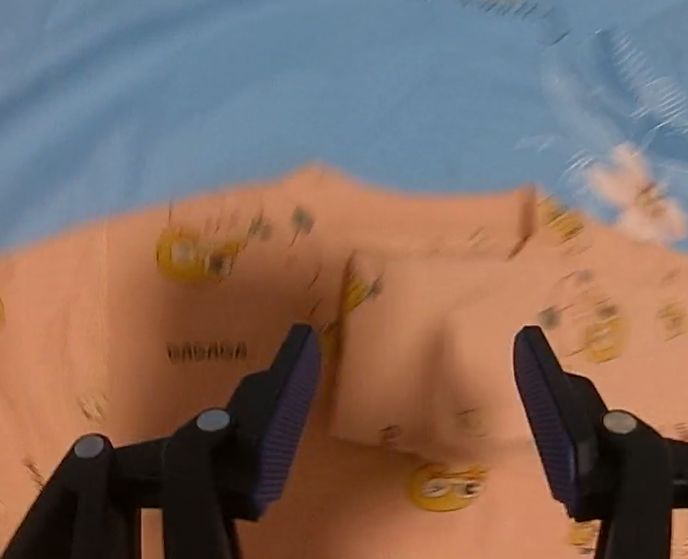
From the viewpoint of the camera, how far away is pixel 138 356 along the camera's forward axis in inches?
6.08

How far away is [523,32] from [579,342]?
0.212 metres

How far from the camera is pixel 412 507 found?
15.8 centimetres

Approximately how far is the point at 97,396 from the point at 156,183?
0.294ft

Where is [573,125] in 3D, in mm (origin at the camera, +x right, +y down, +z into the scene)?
(140, -94, 237)

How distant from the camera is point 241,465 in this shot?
0.260 feet

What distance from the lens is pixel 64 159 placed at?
0.546ft

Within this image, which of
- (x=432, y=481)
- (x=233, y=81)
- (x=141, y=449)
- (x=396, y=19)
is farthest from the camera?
(x=396, y=19)

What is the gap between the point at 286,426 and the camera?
9.4cm

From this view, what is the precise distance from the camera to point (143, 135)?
0.178 meters

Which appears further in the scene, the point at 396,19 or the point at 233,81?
the point at 396,19

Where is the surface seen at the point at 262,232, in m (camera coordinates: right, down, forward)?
(-0.033, -0.018, 0.176)

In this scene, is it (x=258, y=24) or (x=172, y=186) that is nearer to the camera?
(x=172, y=186)

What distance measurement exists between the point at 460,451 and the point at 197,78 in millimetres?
202

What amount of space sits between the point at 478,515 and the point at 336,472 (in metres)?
0.062

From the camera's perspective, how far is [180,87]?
186 millimetres

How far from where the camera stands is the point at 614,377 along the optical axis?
183 mm

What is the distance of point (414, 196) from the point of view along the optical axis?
0.655 feet

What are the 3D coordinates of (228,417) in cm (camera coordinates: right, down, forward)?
(-2.4, 2.8, 8.6)

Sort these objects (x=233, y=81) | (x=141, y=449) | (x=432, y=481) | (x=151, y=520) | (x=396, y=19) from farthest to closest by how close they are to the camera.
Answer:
(x=396, y=19), (x=233, y=81), (x=432, y=481), (x=151, y=520), (x=141, y=449)

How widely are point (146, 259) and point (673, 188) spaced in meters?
0.319

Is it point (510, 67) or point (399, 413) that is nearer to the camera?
point (399, 413)

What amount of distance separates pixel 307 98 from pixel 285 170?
1.64 inches
